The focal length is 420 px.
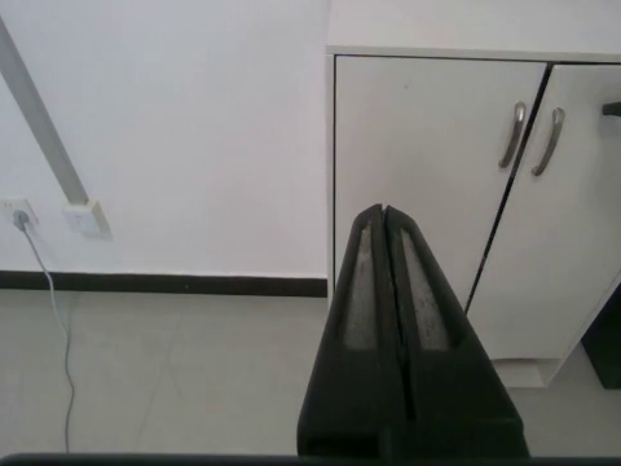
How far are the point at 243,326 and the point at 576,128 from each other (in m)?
0.961

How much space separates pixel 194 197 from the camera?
107.3 cm

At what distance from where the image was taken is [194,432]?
40.20 inches

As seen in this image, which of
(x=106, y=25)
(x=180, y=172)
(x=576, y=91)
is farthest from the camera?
(x=180, y=172)

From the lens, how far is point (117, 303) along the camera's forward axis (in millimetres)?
1289

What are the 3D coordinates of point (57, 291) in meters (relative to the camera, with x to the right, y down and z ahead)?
(-0.757, 0.178, 1.329)

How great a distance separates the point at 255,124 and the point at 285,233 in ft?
1.048

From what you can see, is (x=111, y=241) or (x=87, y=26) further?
(x=111, y=241)

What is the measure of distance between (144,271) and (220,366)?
14.37 inches

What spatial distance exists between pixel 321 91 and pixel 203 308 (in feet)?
2.435

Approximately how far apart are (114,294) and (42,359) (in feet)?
0.791

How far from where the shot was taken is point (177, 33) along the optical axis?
81.2 cm

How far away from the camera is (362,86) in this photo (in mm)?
533

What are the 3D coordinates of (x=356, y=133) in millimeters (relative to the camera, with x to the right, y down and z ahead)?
(64, -136, 579)

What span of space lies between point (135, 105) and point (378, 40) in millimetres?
605

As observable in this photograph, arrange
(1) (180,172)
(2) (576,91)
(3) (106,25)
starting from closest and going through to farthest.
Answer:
(2) (576,91)
(3) (106,25)
(1) (180,172)

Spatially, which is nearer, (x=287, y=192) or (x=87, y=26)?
(x=87, y=26)

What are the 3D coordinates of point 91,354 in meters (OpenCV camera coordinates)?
(-0.588, 0.326, 1.180)

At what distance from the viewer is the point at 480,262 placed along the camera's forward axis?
75.5 cm

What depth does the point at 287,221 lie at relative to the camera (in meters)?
1.109

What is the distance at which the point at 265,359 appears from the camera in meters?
1.150

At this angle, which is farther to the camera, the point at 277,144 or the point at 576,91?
the point at 277,144

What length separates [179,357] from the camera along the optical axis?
1.160 meters
